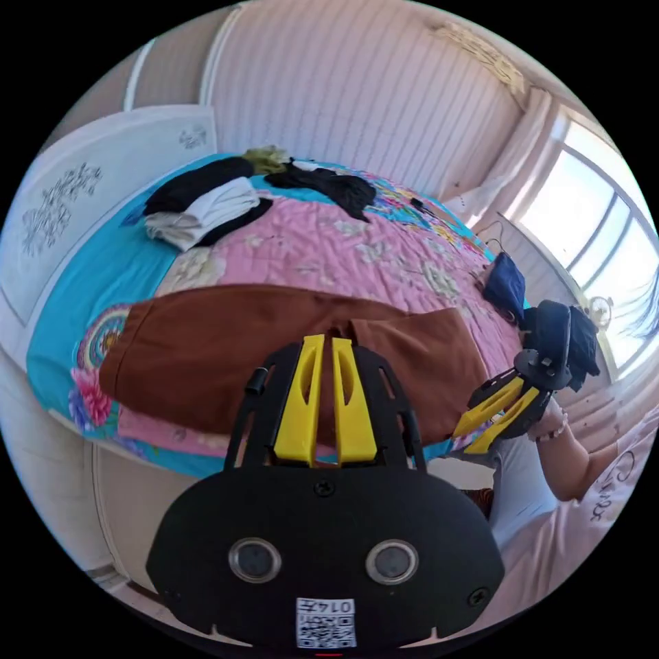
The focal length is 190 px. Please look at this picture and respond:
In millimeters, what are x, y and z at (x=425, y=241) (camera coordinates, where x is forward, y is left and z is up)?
(764, -424, 434)

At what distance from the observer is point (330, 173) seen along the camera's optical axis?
993 millimetres

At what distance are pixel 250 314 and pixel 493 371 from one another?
64.5cm

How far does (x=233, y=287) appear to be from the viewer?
1.031 ft

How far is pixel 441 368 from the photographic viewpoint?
0.35 m

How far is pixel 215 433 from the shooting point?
224 millimetres

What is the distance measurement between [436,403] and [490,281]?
2.309 feet

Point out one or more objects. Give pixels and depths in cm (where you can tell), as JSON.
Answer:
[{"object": "white headboard", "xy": [68, 199]}, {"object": "pink floral quilt", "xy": [329, 247], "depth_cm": 52.1}, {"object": "dark brown long pants", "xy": [226, 357], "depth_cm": 25.0}]

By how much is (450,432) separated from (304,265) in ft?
1.62

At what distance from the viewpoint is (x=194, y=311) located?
0.853ft

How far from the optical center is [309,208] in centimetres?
65.5

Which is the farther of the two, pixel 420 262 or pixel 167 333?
pixel 420 262

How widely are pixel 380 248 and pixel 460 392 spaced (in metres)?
0.51

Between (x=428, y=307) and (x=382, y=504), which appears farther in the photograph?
(x=428, y=307)

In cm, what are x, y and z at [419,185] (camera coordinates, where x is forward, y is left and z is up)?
(159.5, -94.6, 163.2)

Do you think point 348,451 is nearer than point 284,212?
Yes

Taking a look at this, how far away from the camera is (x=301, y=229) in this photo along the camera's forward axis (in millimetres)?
535

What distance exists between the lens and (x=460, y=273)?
712 millimetres
